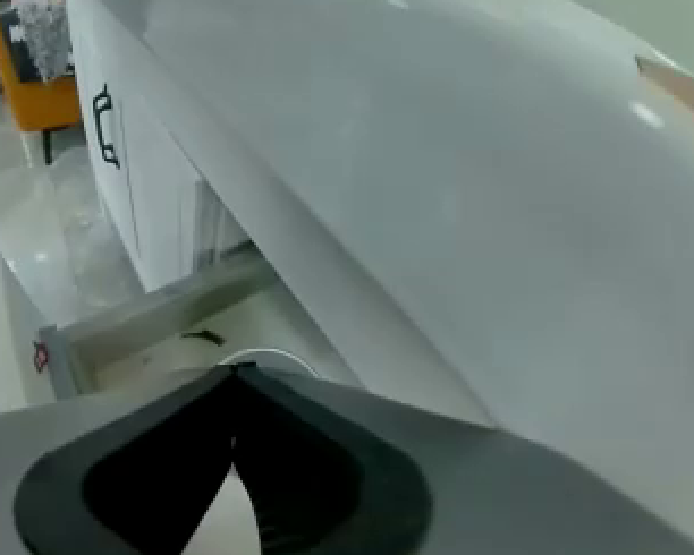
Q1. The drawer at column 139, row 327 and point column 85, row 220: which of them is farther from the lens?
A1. point column 85, row 220

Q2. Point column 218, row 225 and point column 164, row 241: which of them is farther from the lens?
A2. point column 164, row 241

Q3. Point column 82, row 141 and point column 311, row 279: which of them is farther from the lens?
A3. point column 82, row 141

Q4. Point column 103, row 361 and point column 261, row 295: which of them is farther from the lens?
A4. point column 261, row 295

